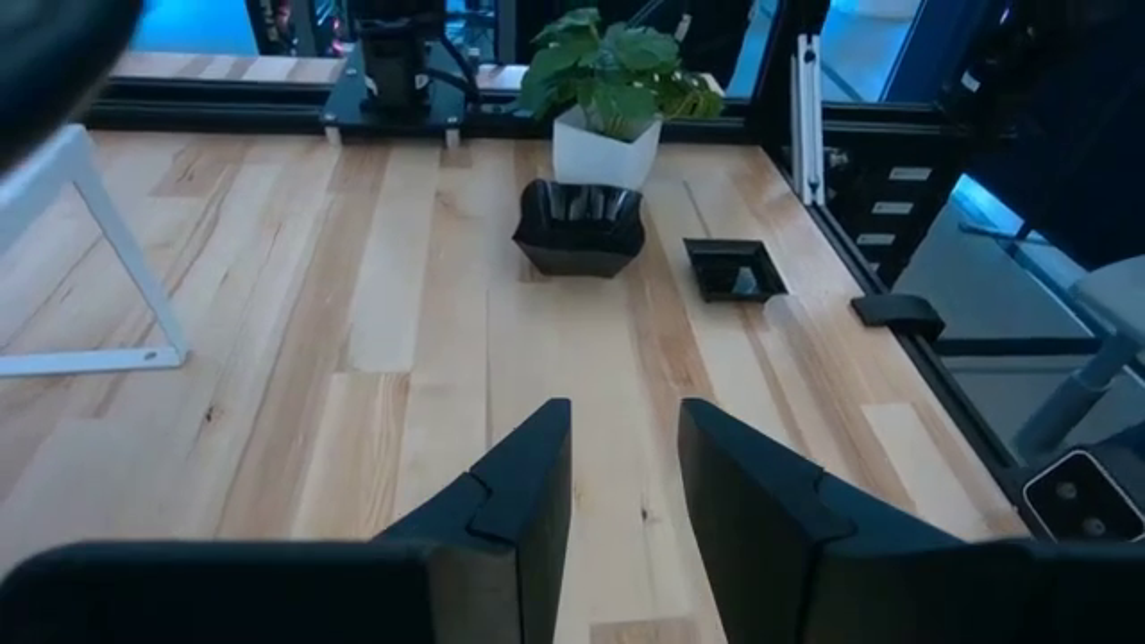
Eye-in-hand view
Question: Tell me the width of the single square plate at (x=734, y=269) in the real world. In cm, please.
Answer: 6.0 centimeters.

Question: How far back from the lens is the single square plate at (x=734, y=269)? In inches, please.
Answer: 16.8 inches.

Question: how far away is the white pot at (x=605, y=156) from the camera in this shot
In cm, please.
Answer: 44.2 centimeters.

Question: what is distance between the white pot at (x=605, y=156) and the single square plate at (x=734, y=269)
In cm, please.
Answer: 12.9 centimeters.

